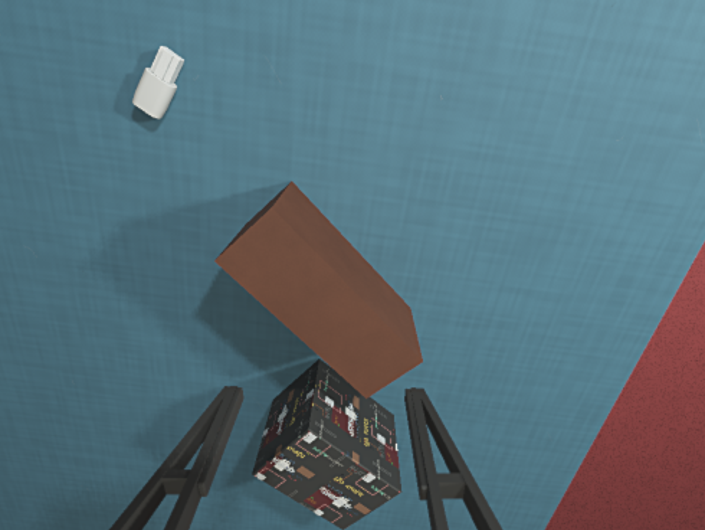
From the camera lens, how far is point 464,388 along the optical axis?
320mm

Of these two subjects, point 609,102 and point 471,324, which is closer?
point 609,102

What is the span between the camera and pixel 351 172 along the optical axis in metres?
0.25

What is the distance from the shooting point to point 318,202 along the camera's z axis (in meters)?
0.26

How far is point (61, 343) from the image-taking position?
12.16 inches

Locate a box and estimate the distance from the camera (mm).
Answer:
[330, 448], 251 mm

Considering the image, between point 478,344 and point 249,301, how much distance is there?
179 mm

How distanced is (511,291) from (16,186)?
34.9 centimetres

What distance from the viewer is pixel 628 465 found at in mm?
1198

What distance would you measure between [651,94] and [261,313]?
11.29 inches

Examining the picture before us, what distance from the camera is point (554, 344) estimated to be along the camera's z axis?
30.1cm

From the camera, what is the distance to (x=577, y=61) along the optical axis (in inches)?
8.72

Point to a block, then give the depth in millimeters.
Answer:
(324, 291), 213 millimeters

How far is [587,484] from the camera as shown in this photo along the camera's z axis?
48.65 inches

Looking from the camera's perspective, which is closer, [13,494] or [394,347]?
[394,347]

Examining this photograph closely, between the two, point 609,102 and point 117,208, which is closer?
point 609,102

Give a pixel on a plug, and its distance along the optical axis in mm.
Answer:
[158,84], 219 mm

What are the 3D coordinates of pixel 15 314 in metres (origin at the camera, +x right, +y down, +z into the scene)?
(-0.264, 0.039, 0.298)

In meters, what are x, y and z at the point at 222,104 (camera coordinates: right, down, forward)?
(-0.079, -0.097, 0.234)

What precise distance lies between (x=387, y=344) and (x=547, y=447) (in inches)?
8.88
